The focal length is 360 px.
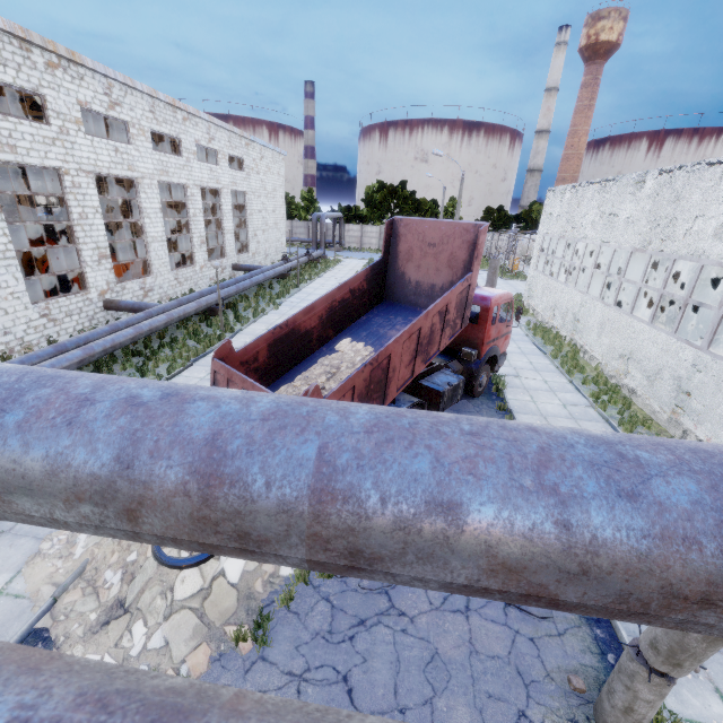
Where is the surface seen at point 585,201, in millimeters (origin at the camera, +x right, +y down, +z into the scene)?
(11611, -8277, 18719)

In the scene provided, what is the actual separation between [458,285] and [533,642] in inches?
279

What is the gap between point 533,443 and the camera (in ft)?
3.65

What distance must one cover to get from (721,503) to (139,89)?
1006 inches

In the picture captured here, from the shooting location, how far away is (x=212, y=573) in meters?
5.85

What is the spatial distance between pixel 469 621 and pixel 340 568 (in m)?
6.19

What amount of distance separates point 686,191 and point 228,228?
28.0 m

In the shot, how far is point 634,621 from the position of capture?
1.04 meters

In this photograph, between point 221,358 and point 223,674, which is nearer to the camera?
point 223,674

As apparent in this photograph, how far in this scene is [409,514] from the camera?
3.31ft

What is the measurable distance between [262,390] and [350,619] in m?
4.08

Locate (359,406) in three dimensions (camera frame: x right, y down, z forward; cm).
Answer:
(-1, 16, 127)

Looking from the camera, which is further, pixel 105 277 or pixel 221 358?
pixel 105 277

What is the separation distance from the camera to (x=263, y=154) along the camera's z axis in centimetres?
3434

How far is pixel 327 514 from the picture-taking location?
40.8 inches

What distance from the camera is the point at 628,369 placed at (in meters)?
13.9

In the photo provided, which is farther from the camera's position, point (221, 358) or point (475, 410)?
point (475, 410)

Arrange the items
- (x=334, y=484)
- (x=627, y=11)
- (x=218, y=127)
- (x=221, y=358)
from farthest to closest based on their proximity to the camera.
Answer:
(x=627, y=11) → (x=218, y=127) → (x=221, y=358) → (x=334, y=484)

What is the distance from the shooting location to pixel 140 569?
5848 millimetres

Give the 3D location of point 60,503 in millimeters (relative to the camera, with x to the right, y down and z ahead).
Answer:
(-947, 446, 1137)

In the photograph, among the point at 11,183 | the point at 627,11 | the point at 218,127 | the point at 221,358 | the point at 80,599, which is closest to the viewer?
the point at 80,599

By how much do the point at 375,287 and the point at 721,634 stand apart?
10.8 metres

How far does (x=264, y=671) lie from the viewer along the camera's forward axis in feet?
16.6
